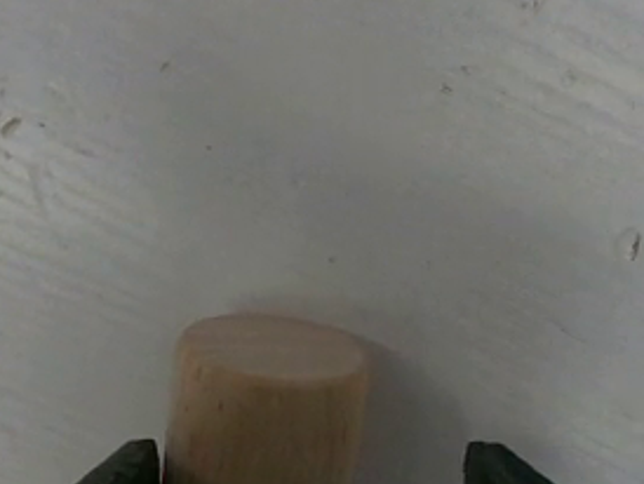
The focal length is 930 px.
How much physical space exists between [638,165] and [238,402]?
71mm

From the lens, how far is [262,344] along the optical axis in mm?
138

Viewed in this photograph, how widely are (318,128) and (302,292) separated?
0.027 meters

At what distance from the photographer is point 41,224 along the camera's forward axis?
6.04 inches

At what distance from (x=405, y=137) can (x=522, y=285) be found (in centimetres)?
3.0

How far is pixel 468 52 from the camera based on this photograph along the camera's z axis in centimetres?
14.1

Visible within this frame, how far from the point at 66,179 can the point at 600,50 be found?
8.5 cm

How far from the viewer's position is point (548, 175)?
0.145m

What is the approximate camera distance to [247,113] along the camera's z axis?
14.6 cm

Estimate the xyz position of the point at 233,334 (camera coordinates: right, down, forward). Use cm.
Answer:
(-1.3, 1.4, 14.1)

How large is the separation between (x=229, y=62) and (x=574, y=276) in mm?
64

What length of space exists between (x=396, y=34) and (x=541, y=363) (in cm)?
5.7

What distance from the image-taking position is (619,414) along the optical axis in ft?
0.498

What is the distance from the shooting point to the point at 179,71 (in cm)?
14.5

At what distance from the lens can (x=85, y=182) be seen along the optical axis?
0.151 m

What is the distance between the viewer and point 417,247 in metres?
0.149

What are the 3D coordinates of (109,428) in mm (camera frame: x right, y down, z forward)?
(-37, 33, 160)

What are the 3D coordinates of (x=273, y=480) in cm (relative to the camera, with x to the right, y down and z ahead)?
(-0.7, 3.4, 12.9)
